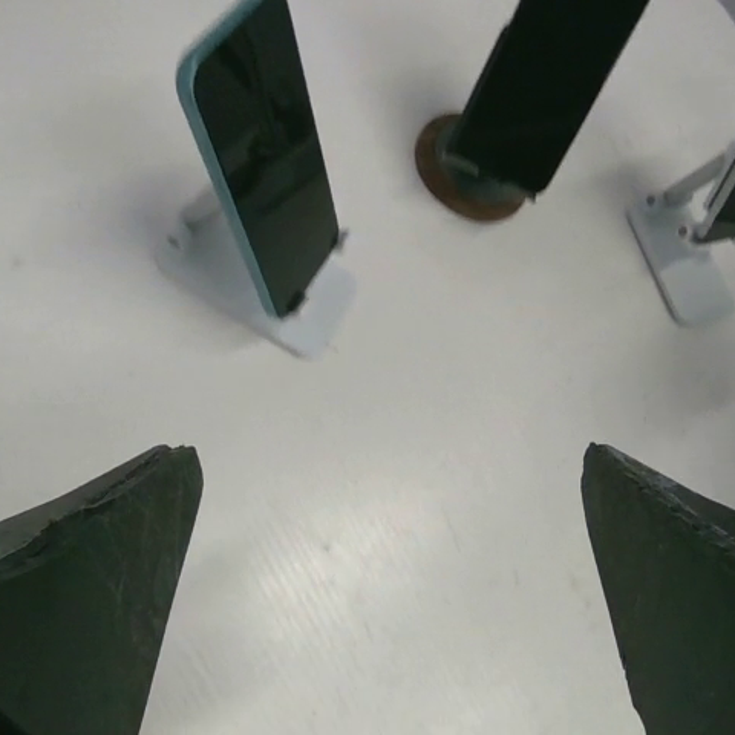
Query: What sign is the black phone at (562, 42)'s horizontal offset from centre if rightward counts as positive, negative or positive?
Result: positive
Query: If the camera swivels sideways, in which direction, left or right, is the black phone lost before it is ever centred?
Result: left
